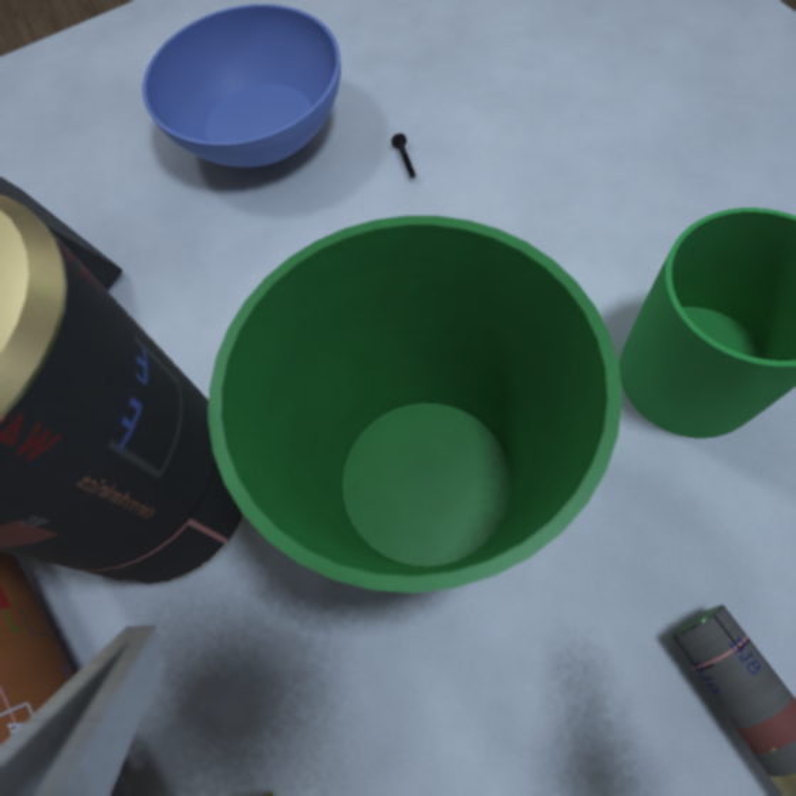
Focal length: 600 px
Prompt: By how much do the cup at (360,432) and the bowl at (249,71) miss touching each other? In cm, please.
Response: 10.9

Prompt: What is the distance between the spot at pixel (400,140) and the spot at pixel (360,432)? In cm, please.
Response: 14.2

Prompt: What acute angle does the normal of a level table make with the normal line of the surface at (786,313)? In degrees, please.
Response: 89

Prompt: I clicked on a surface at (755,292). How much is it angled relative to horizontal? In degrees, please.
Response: 89

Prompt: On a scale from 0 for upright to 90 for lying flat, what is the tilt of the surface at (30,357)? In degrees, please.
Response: 45

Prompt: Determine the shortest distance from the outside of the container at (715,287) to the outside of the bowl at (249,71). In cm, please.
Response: 15.0

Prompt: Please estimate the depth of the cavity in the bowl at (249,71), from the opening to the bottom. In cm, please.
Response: 2.7

